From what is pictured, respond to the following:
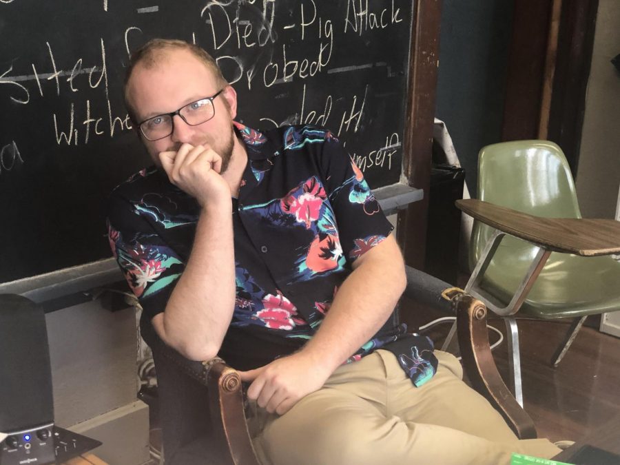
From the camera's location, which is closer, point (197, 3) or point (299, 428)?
point (299, 428)

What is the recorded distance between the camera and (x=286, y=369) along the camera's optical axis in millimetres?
1301

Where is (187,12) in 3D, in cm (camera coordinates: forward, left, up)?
(173, 30, 54)

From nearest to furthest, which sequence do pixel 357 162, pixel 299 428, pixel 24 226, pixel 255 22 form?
pixel 299 428 < pixel 24 226 < pixel 255 22 < pixel 357 162

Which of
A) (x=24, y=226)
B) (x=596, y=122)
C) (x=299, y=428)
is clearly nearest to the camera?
(x=299, y=428)

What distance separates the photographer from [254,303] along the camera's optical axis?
57.2 inches

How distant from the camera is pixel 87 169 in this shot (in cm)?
164

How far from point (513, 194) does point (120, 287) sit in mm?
1332

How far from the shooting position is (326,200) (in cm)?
152

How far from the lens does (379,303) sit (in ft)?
4.71

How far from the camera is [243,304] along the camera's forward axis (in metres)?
1.45

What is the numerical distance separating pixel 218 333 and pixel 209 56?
0.56m

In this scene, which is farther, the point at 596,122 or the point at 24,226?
the point at 596,122

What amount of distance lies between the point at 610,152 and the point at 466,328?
6.99ft

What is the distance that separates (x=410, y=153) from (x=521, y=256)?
53 centimetres

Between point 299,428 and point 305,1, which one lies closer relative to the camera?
point 299,428

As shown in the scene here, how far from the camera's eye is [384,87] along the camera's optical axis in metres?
2.37

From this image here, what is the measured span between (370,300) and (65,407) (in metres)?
0.89

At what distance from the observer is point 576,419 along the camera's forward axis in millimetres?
2283

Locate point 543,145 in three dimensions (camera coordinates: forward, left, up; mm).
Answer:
(2406, -796, 295)

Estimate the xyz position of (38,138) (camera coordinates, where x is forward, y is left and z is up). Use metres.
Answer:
(1.53, 0.59, 0.20)

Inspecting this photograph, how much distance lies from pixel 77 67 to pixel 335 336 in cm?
82

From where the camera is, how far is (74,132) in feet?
5.22
